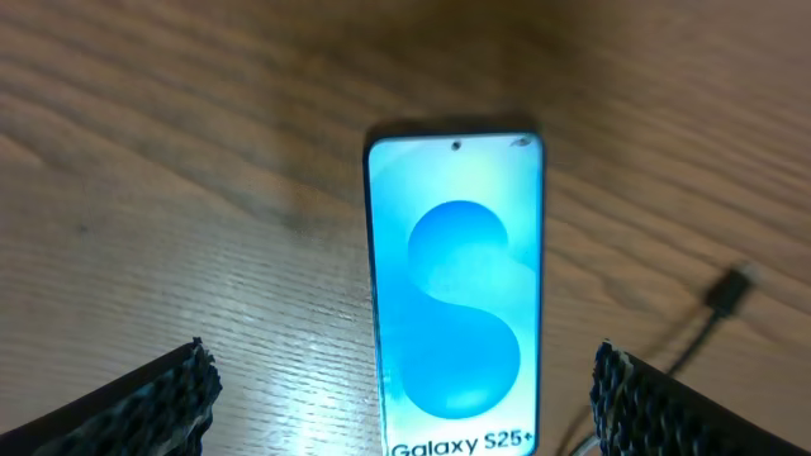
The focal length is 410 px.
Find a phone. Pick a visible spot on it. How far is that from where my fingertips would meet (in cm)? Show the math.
Where the fingertips would meet: pixel (404, 374), depth ≈ 9.5 cm
Phone: pixel (451, 169), depth ≈ 16.6 cm
Forward = object depth - fingertip depth = 16.6 - 9.5 = 7.1 cm
Right of the fingertips ≈ 1.8 cm
Down from the fingertips ≈ -5.8 cm
Total distance = √(forward² + right² + down²) = √(7.1² + 1.8² + (-5.8)²) = 9.3 cm
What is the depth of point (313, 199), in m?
0.170
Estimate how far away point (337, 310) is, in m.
0.181
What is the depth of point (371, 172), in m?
0.163
